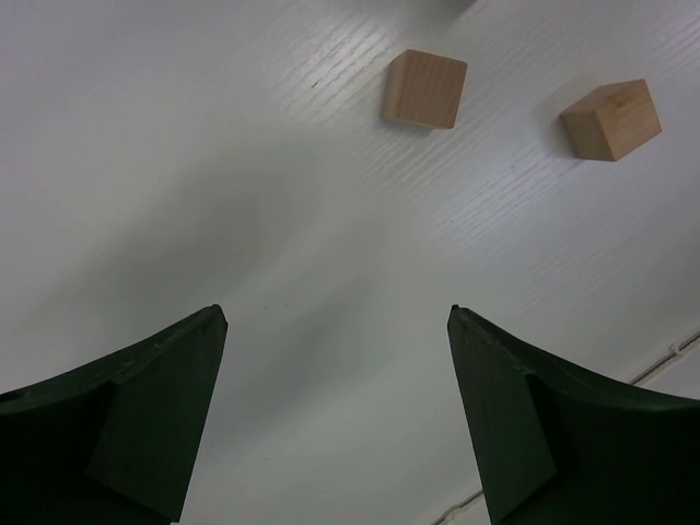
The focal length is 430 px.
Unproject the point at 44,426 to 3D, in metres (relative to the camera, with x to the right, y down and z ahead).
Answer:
(-0.047, 0.025, 0.064)

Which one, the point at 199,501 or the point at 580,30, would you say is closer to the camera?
the point at 580,30

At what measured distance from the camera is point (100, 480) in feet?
0.256

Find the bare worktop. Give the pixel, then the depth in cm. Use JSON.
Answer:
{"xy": [220, 164], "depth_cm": 21.7}

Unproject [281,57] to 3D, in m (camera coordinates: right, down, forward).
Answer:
(-0.035, -0.100, 0.208)

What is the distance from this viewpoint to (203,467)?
0.265 m

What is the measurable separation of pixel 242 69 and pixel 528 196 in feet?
0.556

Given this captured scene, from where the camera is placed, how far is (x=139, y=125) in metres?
0.207

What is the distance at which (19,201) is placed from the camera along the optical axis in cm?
20.8

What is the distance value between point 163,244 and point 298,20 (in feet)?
0.430

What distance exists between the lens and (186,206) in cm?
22.1

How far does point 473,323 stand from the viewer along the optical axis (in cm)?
12.3

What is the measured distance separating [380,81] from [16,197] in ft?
0.618

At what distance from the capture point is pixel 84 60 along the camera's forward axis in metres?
0.196

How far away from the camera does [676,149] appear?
252mm

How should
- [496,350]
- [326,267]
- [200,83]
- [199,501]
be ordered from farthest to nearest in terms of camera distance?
1. [199,501]
2. [326,267]
3. [200,83]
4. [496,350]

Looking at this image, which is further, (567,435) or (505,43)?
(505,43)
